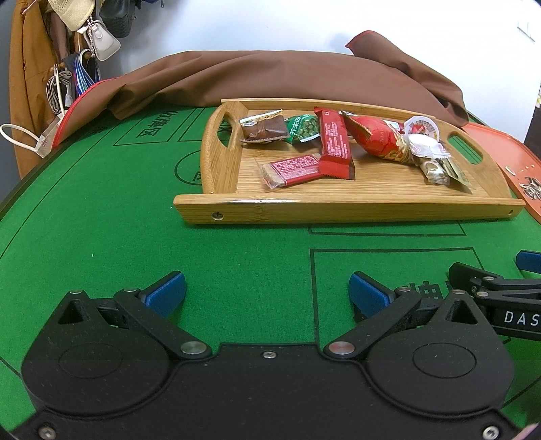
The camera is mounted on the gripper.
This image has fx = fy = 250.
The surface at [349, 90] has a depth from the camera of 38.8 centimetres.
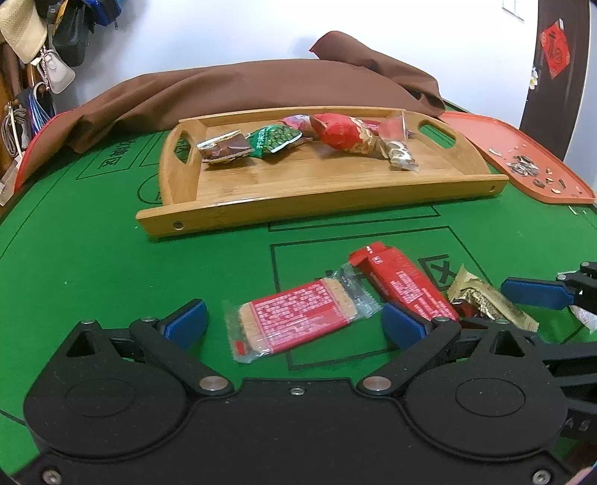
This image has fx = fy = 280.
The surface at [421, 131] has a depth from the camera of 39.1 centimetres.
